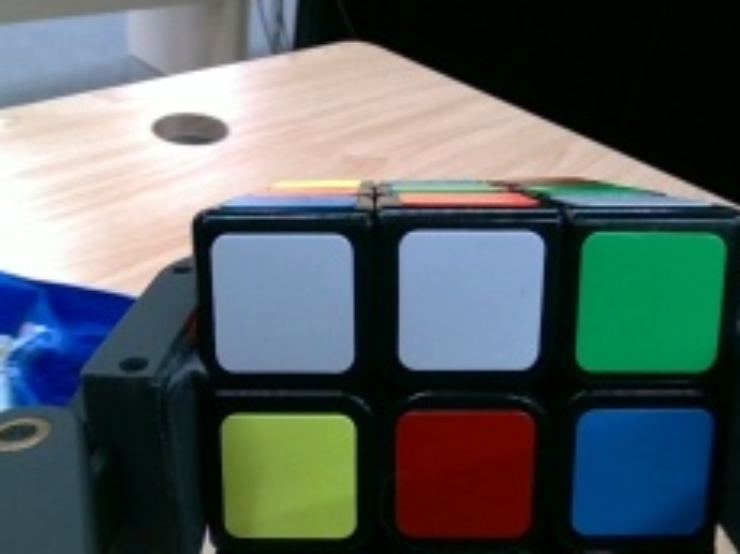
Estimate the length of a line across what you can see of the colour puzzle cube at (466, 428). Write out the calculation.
True size ~ 6.0 cm
Edges: (201, 428), (719, 428)
Apparent size = 719 - 201 = 518 px
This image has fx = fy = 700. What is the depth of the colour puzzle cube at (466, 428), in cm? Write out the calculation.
Distance = focal length * true size / apparent size = 700 * 6.0 / 518 = 8.1 cm
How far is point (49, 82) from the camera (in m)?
1.920
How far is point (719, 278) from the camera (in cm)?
7.7
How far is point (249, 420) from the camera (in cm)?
8.1
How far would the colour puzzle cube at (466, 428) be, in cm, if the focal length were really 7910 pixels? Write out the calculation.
Distance = focal length * true size / apparent size = 7910 * 6.0 / 518 = 91.6 cm
